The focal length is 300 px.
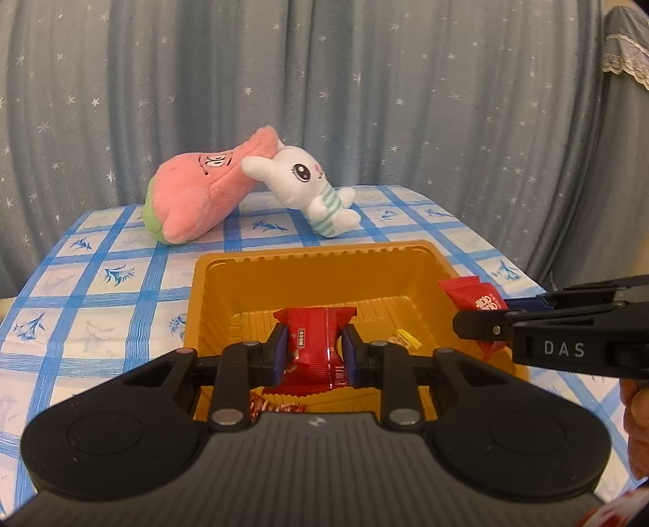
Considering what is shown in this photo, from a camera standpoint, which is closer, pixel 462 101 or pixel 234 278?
pixel 234 278

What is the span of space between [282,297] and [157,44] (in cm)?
57.0

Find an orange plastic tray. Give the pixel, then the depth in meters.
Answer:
(316, 259), 0.320 meters

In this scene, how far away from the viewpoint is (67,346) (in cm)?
24.6

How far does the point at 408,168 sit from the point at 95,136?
0.79 meters

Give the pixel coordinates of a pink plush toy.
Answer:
(195, 195)

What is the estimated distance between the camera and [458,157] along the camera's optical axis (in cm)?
76.2

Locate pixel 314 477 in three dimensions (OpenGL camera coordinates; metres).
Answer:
(0.000, -0.039, -0.043)

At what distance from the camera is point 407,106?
2.244 ft

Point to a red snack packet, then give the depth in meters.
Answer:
(314, 344), 0.139 meters

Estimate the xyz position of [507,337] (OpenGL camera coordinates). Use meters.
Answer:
(0.106, -0.045, -0.140)

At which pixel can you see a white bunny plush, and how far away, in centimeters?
(312,190), 42.6 centimeters

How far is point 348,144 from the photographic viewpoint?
2.121 feet

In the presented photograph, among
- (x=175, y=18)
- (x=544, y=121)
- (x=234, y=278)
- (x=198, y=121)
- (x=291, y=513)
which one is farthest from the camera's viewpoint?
(x=544, y=121)

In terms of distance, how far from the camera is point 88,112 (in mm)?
454

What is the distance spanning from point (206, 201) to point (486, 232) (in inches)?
40.42

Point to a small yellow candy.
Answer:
(405, 338)

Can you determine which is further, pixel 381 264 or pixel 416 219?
pixel 416 219

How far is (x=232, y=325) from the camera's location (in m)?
0.31

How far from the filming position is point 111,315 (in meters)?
0.30

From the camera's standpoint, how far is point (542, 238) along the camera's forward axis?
3.510 feet

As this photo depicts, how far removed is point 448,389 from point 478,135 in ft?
3.19
